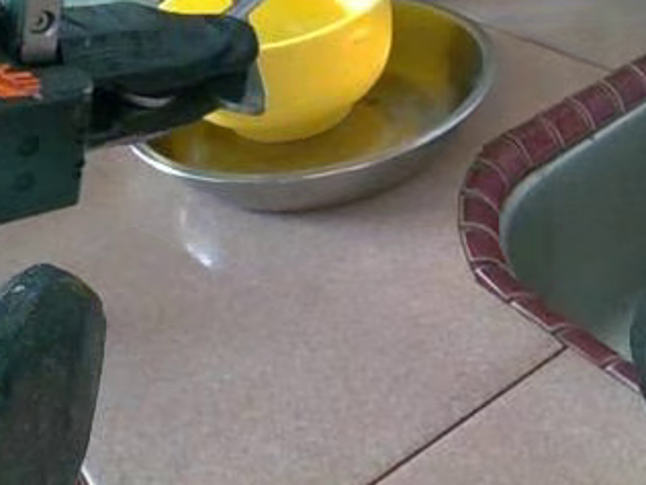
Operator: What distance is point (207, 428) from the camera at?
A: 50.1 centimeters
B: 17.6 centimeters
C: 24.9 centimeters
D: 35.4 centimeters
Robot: C: 24.9 centimeters
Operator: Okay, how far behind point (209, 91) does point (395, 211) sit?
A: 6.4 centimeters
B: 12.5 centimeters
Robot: A: 6.4 centimeters
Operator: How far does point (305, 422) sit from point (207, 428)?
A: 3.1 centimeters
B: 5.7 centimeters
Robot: A: 3.1 centimeters
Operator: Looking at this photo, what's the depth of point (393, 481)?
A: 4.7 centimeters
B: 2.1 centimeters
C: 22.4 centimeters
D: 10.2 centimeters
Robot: C: 22.4 centimeters
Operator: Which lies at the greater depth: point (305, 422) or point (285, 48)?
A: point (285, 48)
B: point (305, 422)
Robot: A: point (285, 48)
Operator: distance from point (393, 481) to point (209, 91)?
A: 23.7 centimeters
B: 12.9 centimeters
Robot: B: 12.9 centimeters
